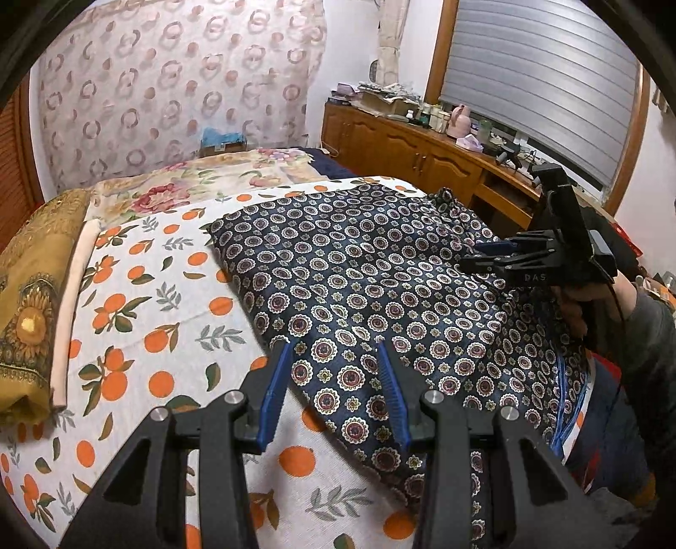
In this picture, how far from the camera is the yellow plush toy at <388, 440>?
This photo doesn't show any yellow plush toy.
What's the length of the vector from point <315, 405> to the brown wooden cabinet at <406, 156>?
62.2 inches.
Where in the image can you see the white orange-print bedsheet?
<140, 313>
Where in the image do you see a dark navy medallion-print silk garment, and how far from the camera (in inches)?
<372, 279>, 8.9 inches
